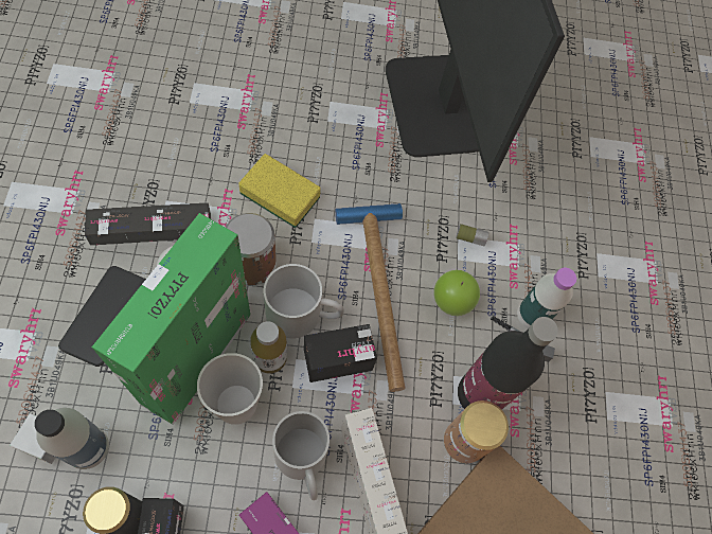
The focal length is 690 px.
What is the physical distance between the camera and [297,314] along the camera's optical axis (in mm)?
1089

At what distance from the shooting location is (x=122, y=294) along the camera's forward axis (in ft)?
3.53

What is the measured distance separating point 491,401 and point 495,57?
480 millimetres

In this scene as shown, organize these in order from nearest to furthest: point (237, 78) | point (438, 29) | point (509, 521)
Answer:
point (509, 521), point (237, 78), point (438, 29)

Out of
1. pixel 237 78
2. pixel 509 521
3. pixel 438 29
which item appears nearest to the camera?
pixel 509 521

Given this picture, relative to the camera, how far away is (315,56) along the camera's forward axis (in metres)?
1.31

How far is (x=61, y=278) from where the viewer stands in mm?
1087

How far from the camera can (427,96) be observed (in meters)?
1.28

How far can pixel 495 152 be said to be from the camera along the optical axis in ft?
3.30

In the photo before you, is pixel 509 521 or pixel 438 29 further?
pixel 438 29

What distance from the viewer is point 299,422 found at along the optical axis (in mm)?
973

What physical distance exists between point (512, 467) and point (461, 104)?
65.8cm

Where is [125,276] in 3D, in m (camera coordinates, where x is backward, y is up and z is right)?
(-1.088, -0.014, -0.355)

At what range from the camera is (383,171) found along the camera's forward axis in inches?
47.87

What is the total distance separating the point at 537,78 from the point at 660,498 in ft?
2.13

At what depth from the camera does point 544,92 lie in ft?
4.33

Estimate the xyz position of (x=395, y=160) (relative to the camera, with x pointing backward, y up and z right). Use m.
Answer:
(-1.227, 0.189, 0.071)

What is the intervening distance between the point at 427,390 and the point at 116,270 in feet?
1.69

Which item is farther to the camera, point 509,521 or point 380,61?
point 380,61

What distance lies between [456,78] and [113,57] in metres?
0.61

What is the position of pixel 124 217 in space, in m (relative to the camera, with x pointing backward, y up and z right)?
(-1.097, 0.077, -0.360)

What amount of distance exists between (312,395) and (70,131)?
2.008 feet
